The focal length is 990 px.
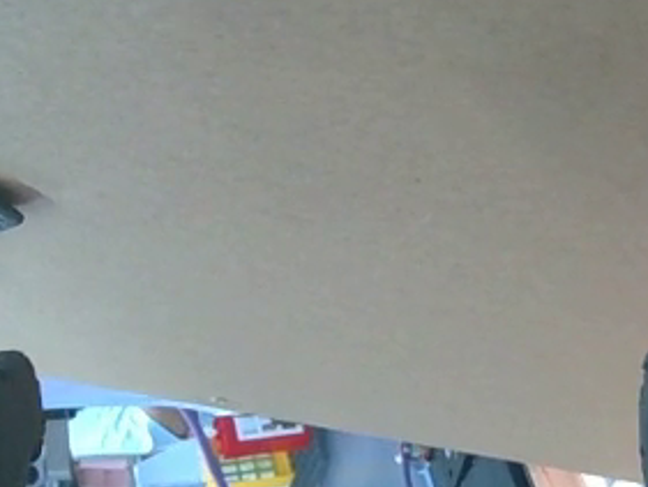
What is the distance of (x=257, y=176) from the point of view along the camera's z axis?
0.195 metres

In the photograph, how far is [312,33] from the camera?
15.4cm

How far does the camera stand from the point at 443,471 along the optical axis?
0.708 m

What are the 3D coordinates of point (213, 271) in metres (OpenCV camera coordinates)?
(-0.026, 0.007, 0.234)

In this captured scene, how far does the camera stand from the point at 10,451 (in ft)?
0.452

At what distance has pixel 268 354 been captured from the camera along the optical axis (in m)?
0.274

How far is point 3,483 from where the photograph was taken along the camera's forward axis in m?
0.135

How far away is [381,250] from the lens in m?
0.213

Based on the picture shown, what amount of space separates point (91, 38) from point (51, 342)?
5.60 inches

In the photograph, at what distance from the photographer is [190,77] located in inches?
6.67

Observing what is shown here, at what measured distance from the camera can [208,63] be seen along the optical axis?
0.165 m

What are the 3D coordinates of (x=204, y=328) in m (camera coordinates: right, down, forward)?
(-0.032, 0.023, 0.265)

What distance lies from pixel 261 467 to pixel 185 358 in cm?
92.0

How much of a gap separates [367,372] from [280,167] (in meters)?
0.101

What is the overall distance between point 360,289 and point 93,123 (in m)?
0.076

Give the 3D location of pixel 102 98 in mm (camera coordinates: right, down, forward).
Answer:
(-39, -26, 178)
